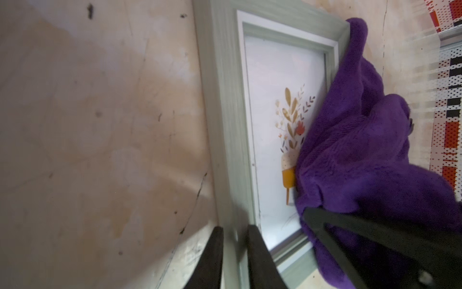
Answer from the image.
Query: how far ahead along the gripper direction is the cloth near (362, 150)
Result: approx. 0.045 m
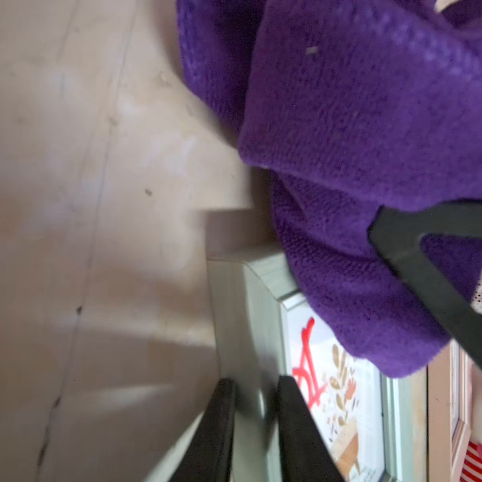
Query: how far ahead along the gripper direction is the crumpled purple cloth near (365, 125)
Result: approx. 0.007 m
